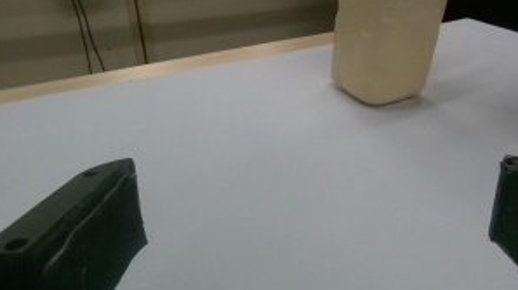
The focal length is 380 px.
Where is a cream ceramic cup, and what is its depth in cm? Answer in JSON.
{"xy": [386, 25], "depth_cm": 32.9}
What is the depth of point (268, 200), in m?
0.26
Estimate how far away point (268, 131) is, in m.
0.34
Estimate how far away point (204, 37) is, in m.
1.62
